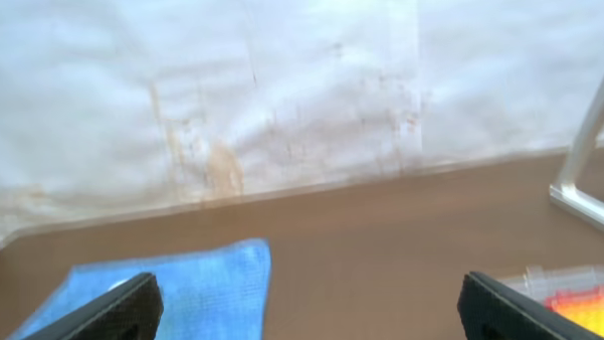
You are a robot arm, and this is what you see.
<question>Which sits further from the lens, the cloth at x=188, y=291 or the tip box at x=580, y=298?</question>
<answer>The cloth</answer>
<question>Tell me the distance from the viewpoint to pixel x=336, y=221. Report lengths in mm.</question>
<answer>Approx. 510 millimeters</answer>
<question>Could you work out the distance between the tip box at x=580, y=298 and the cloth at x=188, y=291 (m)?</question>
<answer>Approx. 0.393 meters</answer>
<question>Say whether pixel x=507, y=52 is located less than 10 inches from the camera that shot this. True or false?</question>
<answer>False</answer>
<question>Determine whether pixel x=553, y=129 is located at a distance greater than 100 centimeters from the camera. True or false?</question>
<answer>False</answer>
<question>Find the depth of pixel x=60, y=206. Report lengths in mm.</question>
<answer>Approx. 622 millimeters</answer>
